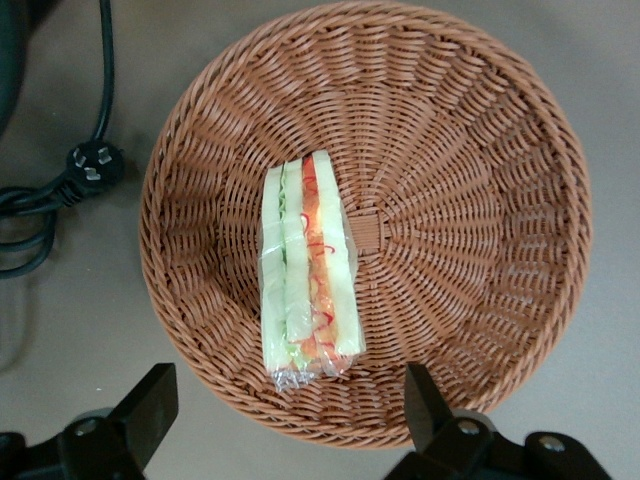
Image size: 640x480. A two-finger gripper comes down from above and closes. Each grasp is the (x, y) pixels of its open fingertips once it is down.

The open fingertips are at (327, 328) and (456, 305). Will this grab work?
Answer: No

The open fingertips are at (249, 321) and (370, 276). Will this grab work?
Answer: Yes

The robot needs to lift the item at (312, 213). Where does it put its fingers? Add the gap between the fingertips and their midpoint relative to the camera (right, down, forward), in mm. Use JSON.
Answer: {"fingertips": [[243, 298], [371, 272]], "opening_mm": 72, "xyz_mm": [-9, 22, 214]}

